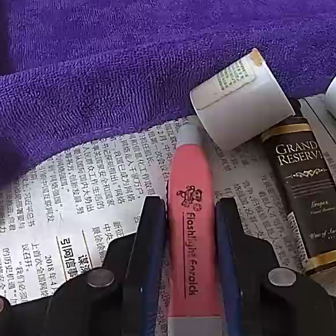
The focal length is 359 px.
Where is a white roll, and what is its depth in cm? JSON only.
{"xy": [241, 101], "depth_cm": 12.8}
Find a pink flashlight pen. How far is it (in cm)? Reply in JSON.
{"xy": [191, 238], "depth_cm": 10.8}
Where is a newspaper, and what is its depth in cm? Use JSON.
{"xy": [19, 238], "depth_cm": 11.8}
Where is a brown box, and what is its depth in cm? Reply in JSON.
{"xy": [314, 197], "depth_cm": 12.4}
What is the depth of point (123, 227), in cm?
12.5
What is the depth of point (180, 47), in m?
0.132
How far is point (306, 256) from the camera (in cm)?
11.2
